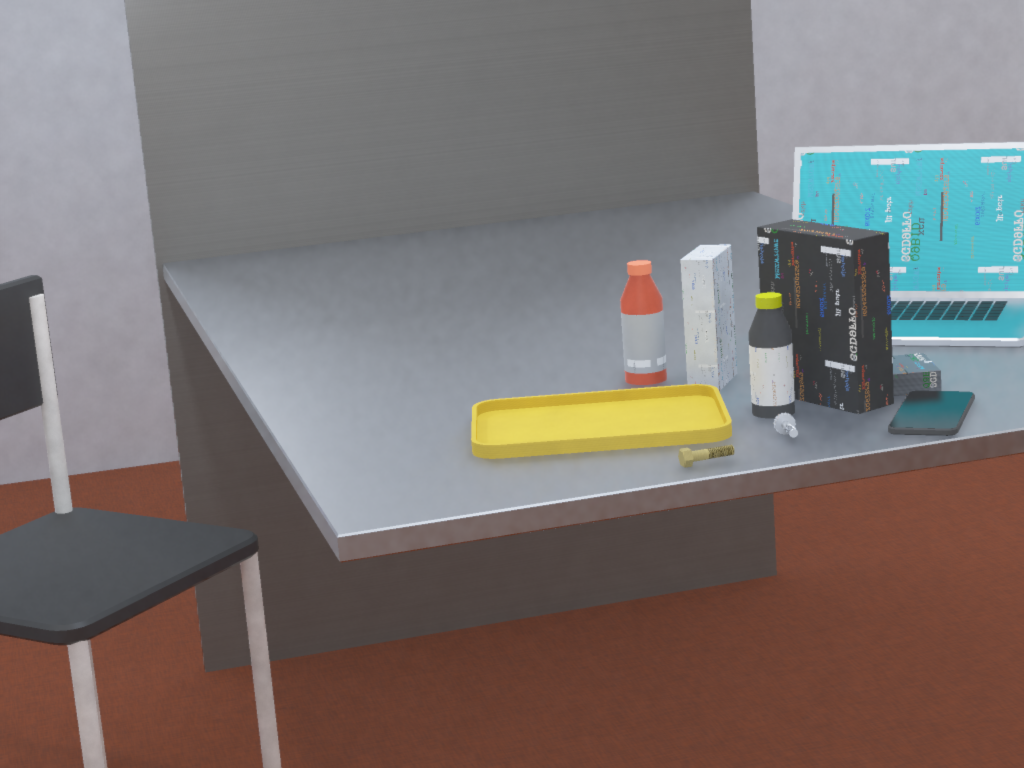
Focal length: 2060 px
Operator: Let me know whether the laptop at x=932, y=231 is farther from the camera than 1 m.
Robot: yes
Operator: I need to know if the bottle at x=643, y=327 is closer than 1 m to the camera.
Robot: no
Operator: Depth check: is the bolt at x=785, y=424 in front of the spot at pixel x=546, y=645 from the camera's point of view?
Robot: yes
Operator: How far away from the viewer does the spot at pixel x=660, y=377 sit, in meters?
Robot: 2.59 m
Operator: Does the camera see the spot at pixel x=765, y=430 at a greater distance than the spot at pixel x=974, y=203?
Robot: no
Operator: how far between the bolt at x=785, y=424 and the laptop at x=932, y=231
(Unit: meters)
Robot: 0.70 m
